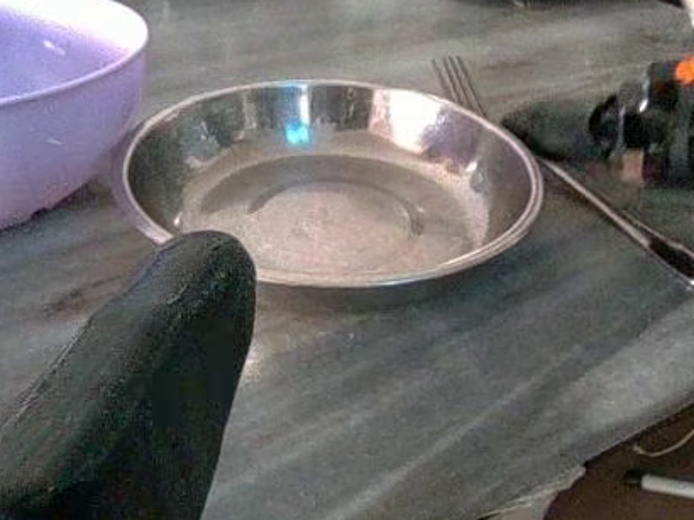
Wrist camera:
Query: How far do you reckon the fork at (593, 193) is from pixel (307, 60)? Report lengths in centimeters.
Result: 21.1 cm
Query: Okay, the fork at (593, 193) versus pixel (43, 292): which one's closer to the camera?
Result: Pixel (43, 292)
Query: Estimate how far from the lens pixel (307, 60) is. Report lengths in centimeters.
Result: 43.7 cm
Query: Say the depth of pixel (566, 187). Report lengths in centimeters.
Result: 31.4 cm
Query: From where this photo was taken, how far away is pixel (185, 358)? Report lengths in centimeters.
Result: 7.8 cm
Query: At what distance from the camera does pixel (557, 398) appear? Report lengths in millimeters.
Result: 209 mm
